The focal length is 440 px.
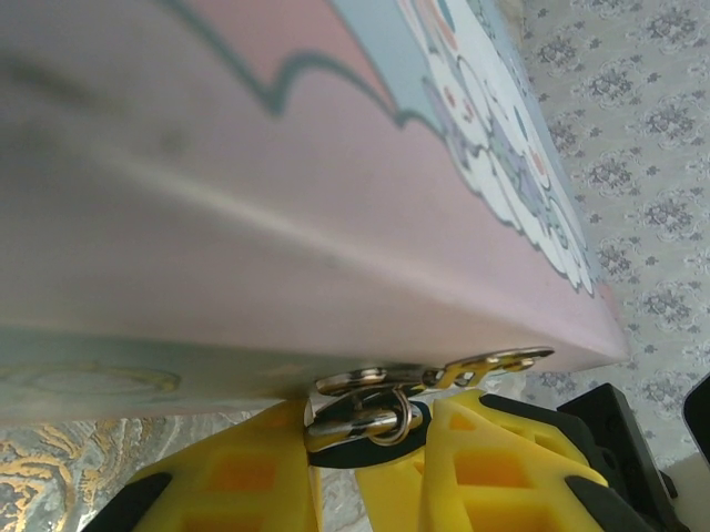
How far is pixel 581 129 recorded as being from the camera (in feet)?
1.900

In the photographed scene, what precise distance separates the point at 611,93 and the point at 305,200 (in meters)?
0.657

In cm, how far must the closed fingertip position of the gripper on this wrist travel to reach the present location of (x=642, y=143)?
61.0

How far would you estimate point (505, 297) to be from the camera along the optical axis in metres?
0.071

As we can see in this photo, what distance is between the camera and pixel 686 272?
526 millimetres

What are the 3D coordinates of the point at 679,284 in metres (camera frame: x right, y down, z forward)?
(0.402, 0.022, 0.530)

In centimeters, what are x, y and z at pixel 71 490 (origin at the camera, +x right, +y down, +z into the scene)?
(-7.5, 6.0, 11.5)

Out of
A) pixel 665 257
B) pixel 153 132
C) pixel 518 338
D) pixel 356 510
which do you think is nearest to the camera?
pixel 153 132

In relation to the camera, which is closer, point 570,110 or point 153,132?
point 153,132

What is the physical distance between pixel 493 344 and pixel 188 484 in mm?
56

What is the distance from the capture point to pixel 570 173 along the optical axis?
0.587m

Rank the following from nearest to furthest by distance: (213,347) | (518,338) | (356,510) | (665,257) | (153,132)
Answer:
(153,132), (213,347), (518,338), (356,510), (665,257)

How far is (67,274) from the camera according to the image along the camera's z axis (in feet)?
0.123

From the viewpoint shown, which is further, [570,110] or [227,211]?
[570,110]

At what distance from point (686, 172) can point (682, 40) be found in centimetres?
15.8

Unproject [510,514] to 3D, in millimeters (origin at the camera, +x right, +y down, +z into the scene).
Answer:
(21, 34, 58)

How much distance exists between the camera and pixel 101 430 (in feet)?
0.398

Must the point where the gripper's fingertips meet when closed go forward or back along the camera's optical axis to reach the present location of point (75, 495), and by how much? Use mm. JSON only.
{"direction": "forward", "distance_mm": 23}

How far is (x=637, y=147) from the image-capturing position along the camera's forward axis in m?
0.547

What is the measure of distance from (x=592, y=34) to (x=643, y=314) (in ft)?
1.219

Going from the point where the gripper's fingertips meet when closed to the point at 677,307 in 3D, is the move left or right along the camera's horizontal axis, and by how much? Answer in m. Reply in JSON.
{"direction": "right", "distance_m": 0.399}

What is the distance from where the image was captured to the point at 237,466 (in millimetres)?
69

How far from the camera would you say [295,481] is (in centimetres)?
6.2

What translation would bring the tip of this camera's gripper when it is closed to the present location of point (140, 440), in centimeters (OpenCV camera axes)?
(-6.7, 1.9, 3.9)

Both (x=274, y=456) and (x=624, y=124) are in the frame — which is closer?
(x=274, y=456)

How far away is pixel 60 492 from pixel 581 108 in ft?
2.171
